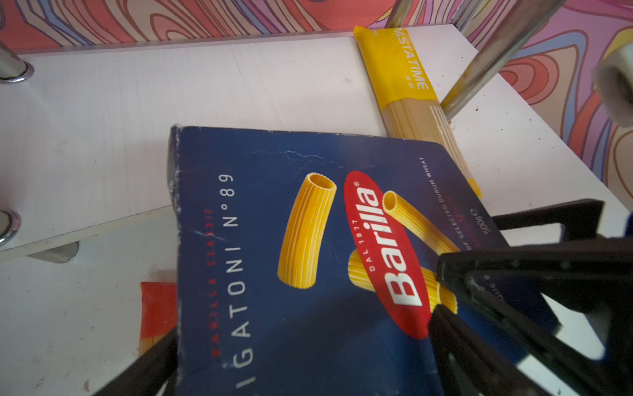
Query: how far do the fingers have to go forward to get to the rigatoni box at 273,223
Result: approximately 25 mm
Query: Q: Based on the wrist camera image, which vertical direction must the end effector shift to point directly at the rigatoni box at 273,223?
Result: up
Query: State the lateral offset of the rigatoni box at 273,223 with respect to the gripper tips.
Result: left by 20 mm
